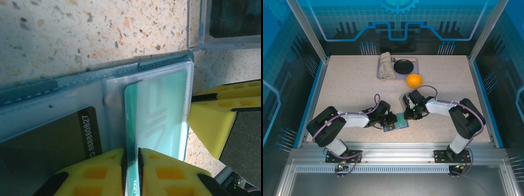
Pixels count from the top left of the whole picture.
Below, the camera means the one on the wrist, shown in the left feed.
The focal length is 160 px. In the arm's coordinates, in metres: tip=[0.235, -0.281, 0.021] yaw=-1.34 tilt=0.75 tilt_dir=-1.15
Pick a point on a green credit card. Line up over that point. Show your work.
Green credit card: at (159, 118)
Where the gripper would land: (132, 156)
Gap right in the picture ≈ 0.023 m
Gap up in the picture ≈ 0.017 m
Picture right, in the arm's axes = (cos(yaw), sin(yaw)) = (cos(-1.34), sin(-1.34)) = (0.229, -0.973)
Picture up, in the arm's axes = (-sin(yaw), cos(yaw)) = (0.973, 0.229)
Move = gap right × picture right + gap up × picture up = 0.023 × (0.229, -0.973) + 0.017 × (0.973, 0.229) = (0.022, -0.018) m
Target = tip + move = (0.235, -0.281) + (0.022, -0.018) = (0.257, -0.299) m
Distance to move = √(0.022² + (-0.018)²) = 0.028 m
Lined up already (within 0.02 m)? 0.028 ≥ 0.02, so no
